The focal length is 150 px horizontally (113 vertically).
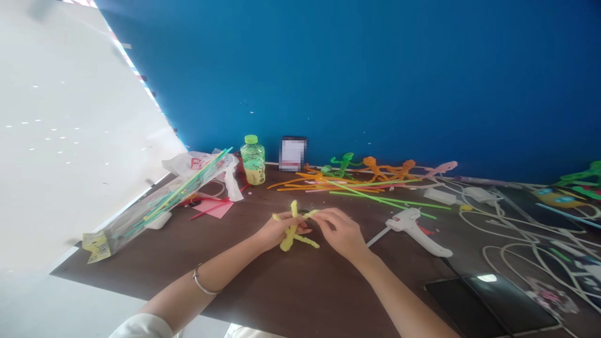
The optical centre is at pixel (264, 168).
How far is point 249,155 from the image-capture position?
0.371m

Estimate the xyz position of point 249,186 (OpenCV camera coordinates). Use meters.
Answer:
(-0.047, 0.076, 0.473)

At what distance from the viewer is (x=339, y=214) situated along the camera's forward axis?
26.9 centimetres

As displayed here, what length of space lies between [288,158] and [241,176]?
6.74 inches

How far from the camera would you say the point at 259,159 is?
0.384 metres

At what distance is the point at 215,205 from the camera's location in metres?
0.416

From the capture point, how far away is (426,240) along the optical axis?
31.6 cm

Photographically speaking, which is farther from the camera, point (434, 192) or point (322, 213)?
point (434, 192)

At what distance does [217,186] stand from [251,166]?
0.161 metres

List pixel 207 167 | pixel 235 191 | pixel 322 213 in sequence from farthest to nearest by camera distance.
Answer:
pixel 207 167, pixel 235 191, pixel 322 213

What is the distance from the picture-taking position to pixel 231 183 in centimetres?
38.6

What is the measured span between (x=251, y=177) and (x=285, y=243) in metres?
0.236

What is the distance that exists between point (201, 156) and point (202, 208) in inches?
9.16

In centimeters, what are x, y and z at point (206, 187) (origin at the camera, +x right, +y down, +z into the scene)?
(-18.5, 8.2, 47.7)

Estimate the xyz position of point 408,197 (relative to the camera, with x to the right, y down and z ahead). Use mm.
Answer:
(413, 111, 428)

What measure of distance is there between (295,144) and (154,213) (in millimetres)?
453

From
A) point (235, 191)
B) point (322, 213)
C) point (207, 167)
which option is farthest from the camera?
point (207, 167)

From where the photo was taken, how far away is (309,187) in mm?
461

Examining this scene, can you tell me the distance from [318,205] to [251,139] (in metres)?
0.295

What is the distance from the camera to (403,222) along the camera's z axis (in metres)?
0.345

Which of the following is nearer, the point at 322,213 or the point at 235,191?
the point at 322,213

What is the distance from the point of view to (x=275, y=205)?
0.420 m
